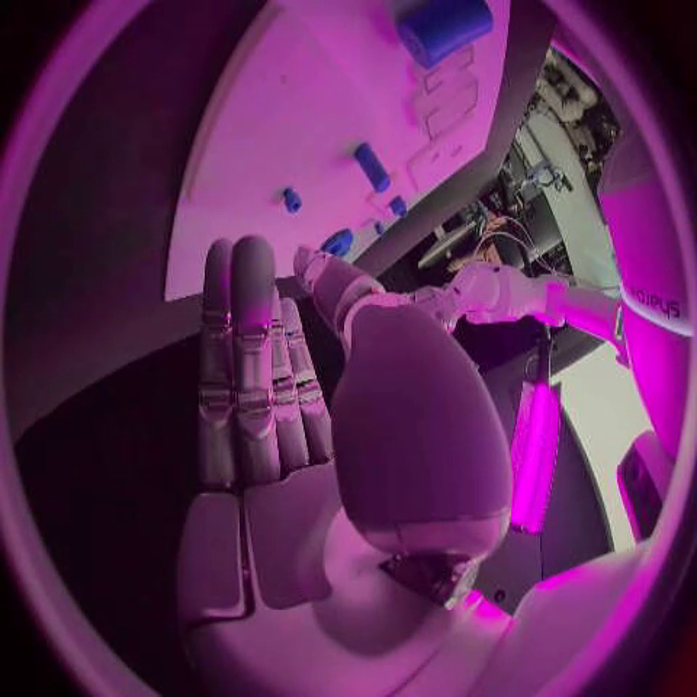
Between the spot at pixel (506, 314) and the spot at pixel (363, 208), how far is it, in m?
0.357
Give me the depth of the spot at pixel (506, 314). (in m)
0.342
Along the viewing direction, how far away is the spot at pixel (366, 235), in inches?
14.0
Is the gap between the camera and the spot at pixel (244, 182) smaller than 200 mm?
yes
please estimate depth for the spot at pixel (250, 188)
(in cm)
12.3
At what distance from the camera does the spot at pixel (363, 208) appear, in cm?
25.6
